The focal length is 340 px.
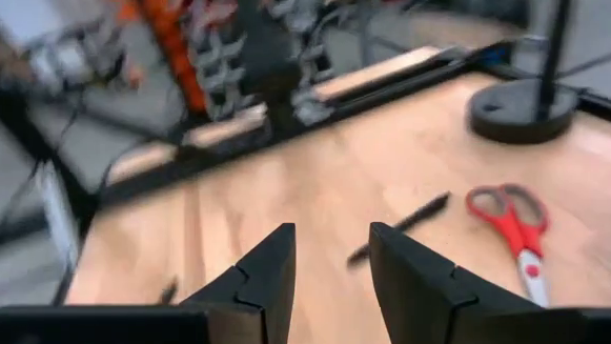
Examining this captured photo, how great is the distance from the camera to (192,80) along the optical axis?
237.8 centimetres

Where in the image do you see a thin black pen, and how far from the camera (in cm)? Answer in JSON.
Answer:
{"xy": [426, 210], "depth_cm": 38.3}

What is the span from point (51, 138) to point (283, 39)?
0.369 meters

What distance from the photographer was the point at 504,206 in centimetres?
35.2

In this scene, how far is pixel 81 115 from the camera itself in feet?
1.556

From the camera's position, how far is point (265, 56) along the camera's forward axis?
51.1cm

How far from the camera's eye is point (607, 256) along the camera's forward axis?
29.9 cm

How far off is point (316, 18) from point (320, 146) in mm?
1733

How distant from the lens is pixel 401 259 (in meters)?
0.078

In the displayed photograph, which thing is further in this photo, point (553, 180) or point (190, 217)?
point (190, 217)

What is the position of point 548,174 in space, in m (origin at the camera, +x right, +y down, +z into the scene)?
(0.277, 0.003, 0.391)

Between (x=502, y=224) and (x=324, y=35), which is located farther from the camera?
(x=324, y=35)

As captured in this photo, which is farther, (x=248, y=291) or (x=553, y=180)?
(x=553, y=180)

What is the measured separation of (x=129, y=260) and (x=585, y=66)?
8.862 ft

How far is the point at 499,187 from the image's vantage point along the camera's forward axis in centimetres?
38.0

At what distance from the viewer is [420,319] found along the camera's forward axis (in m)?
0.070

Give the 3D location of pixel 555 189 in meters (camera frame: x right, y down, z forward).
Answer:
(0.270, 0.019, 0.370)

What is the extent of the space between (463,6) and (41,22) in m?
5.341

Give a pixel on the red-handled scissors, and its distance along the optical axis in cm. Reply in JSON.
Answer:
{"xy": [515, 221], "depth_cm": 33.6}
